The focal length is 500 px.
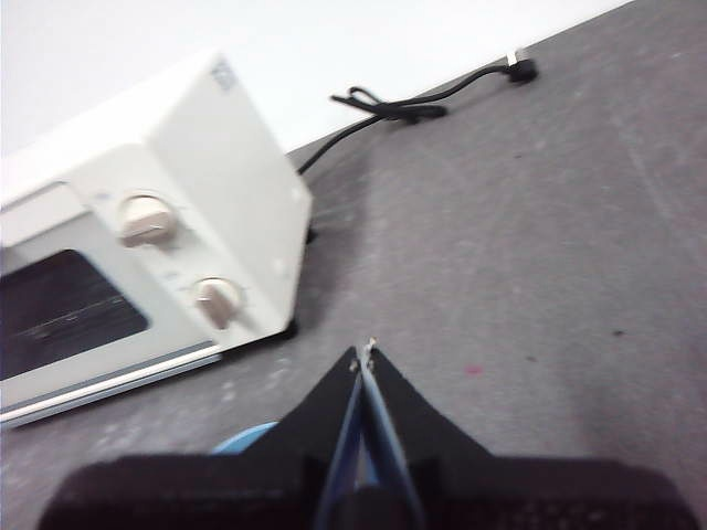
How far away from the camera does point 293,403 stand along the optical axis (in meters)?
0.369

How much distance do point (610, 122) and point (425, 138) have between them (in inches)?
8.27

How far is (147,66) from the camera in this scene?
2.317 feet

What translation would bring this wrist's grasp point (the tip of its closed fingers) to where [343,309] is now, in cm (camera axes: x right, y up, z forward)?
(-1.6, -1.4, 29.4)

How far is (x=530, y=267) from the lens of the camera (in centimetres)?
37.1

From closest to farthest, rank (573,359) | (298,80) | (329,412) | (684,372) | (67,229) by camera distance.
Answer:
(329,412)
(684,372)
(573,359)
(67,229)
(298,80)

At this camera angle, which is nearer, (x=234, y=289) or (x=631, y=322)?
(x=631, y=322)

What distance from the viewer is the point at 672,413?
9.93 inches

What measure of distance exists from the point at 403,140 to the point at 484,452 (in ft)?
1.916

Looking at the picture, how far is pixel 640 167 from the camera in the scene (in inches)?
15.91

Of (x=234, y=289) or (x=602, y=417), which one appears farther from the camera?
(x=234, y=289)

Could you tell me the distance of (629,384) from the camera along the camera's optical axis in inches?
10.75

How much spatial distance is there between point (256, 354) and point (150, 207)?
6.53 inches

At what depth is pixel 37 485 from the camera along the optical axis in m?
0.422

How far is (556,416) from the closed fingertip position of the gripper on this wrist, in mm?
188

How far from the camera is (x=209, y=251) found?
1.124 ft

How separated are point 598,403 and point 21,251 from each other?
0.383 m

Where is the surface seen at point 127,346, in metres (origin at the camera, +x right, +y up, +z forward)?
(-0.193, -0.068, 0.412)

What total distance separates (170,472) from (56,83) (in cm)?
82.9

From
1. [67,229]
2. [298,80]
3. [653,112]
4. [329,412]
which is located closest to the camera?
[329,412]

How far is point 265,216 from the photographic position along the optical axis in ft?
1.367

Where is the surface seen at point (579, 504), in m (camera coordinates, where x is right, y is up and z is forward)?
(0.023, -0.025, 0.053)

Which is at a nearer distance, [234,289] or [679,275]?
[679,275]

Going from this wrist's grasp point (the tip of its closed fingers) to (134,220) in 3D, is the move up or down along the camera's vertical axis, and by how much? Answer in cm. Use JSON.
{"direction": "up", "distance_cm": 5.4}

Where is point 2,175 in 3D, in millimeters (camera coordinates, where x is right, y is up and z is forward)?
(-296, 73, 411)

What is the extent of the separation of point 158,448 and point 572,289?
0.333 m

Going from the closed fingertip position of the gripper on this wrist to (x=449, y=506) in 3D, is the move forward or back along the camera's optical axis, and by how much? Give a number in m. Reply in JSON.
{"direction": "back", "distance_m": 0.080}
